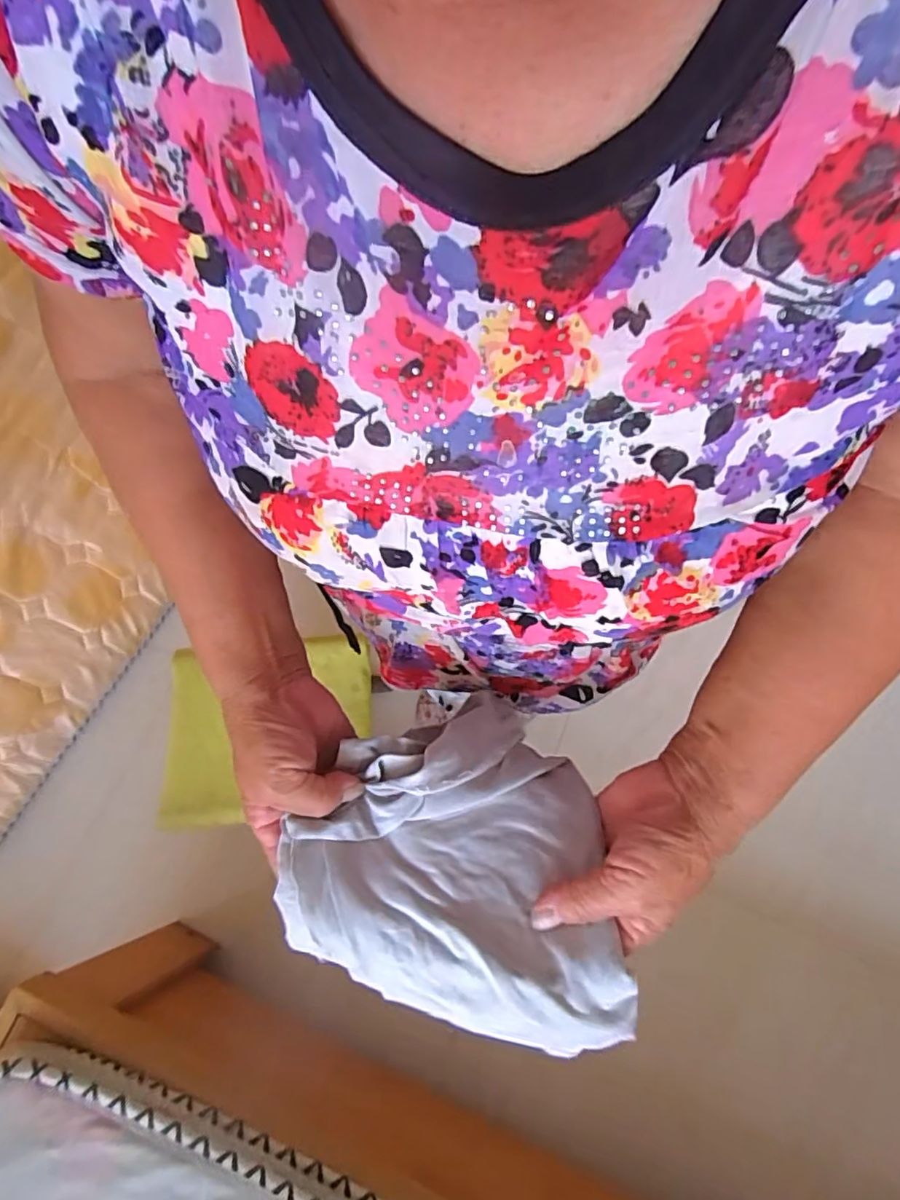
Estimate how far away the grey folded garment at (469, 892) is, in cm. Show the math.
Edges: (283, 930), (618, 930)
True size ≈ 18.3 cm
Size in pixels = 618 − 283 = 335 px
Focal length ≈ 580 px
Distance from the camera = focal length × true size / size in pixels = 580 × 18.3 / 335 = 31.7 cm
